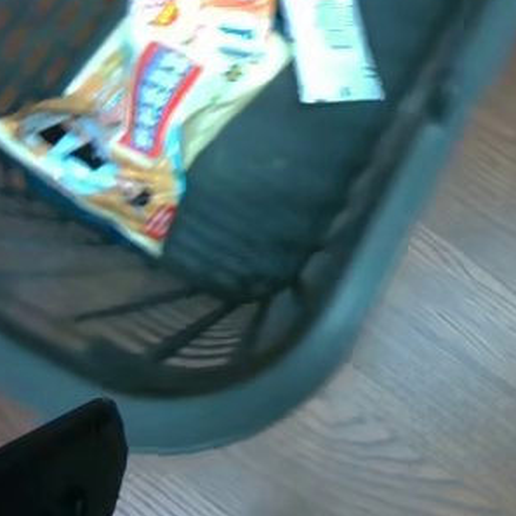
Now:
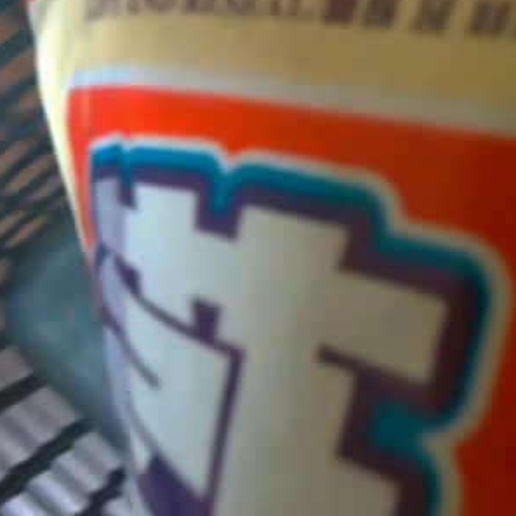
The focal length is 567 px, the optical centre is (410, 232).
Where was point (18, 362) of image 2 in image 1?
[48, 209]
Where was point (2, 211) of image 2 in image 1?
[3, 79]
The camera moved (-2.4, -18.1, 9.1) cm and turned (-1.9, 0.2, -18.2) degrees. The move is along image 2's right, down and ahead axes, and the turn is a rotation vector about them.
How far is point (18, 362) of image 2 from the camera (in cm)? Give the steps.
Match in image 1: (48, 209)
Lens distortion: too large to triangulate
Estimated depth ≈ 30.8 cm
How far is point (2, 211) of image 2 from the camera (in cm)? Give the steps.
Match in image 1: (3, 79)
Lens distortion: too large to triangulate
Estimated depth ≈ 27.1 cm
